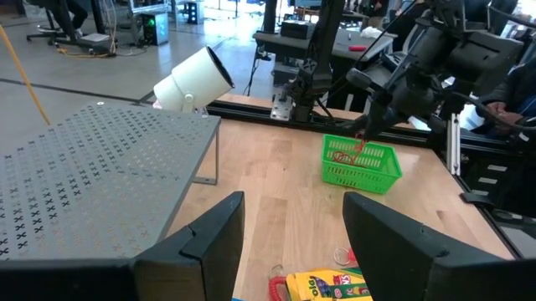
- Would rotating the camera to the left push the green basket at pixel (373, 179) further from the centre of view?
- yes
- Where would you grab the green basket at pixel (373, 179), its left or right side, to pull it in toward the middle of the image?
- left
